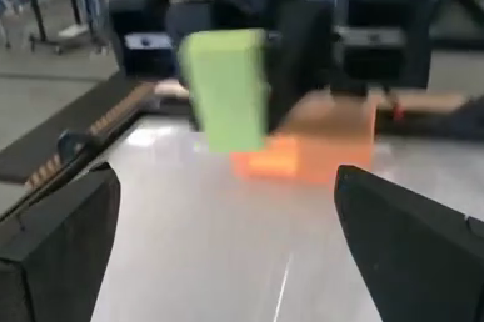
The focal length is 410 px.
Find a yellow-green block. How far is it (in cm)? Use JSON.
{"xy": [220, 53], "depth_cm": 17.0}
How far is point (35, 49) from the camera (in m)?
4.471
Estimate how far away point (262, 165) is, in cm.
53.1
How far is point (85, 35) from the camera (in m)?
4.371
